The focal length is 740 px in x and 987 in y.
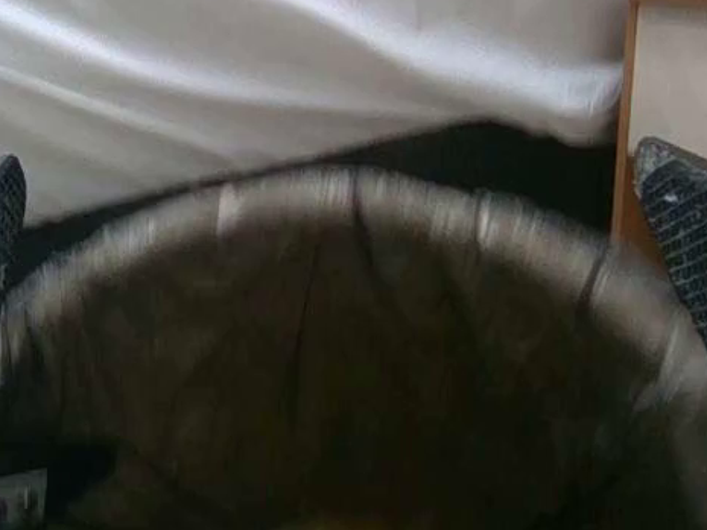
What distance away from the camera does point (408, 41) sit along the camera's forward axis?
0.744 meters

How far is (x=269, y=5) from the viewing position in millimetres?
630

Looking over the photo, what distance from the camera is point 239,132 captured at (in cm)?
65.5

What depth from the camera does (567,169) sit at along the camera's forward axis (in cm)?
99.8

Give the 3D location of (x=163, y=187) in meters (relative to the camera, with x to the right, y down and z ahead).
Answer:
(-0.169, -0.052, 0.643)

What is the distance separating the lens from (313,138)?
0.715m

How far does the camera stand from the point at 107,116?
1.867 feet

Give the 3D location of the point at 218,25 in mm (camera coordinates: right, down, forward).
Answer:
(-115, -153, 609)

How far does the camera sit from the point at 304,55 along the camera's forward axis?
669mm

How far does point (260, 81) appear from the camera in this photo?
2.134 feet

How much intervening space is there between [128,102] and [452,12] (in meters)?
0.365

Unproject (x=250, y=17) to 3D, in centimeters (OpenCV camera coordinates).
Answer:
(-9.0, -16.1, 62.3)

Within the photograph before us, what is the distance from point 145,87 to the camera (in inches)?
22.91
